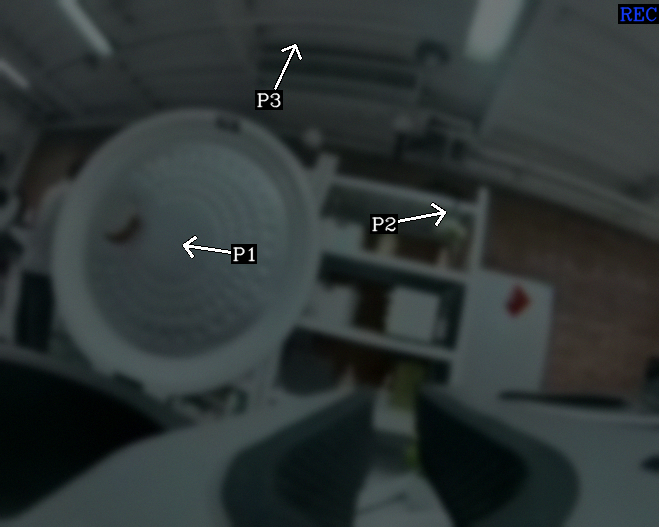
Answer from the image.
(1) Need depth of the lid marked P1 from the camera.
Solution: Around 9.3 in.
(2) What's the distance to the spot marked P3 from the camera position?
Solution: The depth is 67.0 in.
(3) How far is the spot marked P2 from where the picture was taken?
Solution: It's about 56.6 in away.
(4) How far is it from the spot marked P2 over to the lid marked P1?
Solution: Straight line: 58.3 in.
